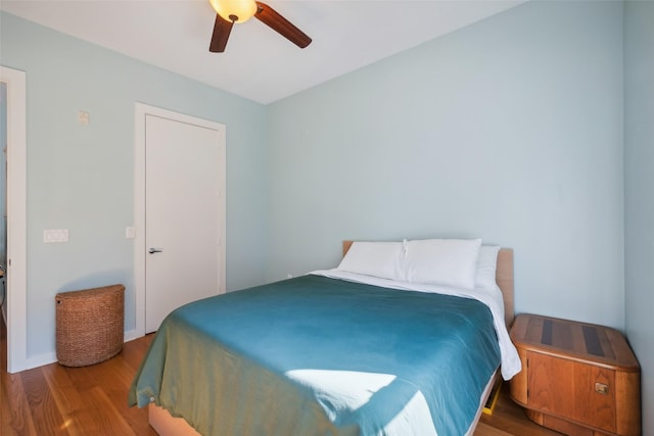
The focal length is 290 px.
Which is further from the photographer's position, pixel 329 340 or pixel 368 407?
pixel 329 340

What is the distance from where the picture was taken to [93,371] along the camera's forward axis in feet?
7.07

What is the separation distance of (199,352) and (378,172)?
7.11 ft

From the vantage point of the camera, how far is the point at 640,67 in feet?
4.56

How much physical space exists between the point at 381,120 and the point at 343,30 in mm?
844

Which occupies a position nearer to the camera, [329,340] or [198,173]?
[329,340]

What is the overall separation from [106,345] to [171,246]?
40.4 inches

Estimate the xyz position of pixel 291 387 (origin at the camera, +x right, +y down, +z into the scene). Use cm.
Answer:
(-11, 53, 89)

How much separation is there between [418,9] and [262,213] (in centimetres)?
282

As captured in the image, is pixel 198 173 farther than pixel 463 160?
Yes

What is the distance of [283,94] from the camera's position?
3592 mm

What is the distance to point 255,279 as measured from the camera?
384cm

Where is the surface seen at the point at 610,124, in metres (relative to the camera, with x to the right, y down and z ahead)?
(1.72, -0.57, 1.75)

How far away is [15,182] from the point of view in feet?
6.98

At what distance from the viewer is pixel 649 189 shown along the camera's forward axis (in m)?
1.26

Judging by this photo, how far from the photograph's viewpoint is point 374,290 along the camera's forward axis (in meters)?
1.97

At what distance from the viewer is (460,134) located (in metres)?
2.33

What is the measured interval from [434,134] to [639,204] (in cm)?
139

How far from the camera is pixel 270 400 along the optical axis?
937 mm

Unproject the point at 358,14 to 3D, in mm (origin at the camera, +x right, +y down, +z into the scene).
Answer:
(232, -1514, 2139)

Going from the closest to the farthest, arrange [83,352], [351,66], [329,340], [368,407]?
[368,407] < [329,340] < [83,352] < [351,66]

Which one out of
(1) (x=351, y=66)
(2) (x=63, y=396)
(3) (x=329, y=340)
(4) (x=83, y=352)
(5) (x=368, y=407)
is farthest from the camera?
(1) (x=351, y=66)

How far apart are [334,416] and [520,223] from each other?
6.35 ft
